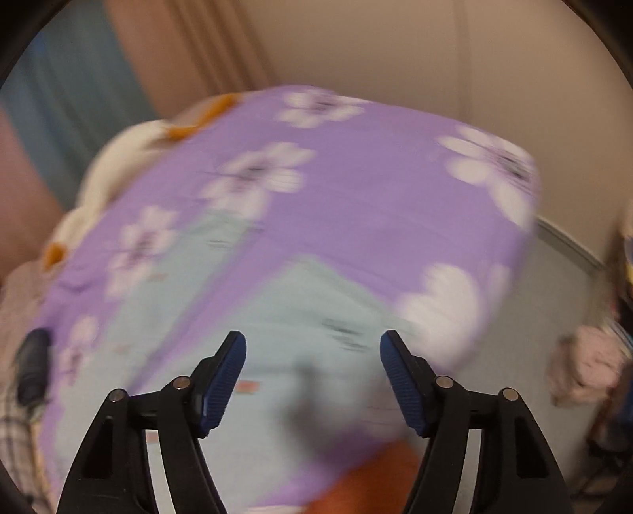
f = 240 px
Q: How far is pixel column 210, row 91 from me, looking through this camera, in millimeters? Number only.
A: 1054
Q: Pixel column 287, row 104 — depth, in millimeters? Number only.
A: 587
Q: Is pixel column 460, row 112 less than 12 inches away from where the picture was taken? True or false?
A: False
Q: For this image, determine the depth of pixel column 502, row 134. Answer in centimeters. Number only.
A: 53.8
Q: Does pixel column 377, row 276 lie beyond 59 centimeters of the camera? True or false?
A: False
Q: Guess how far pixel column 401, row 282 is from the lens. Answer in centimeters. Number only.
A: 22.4
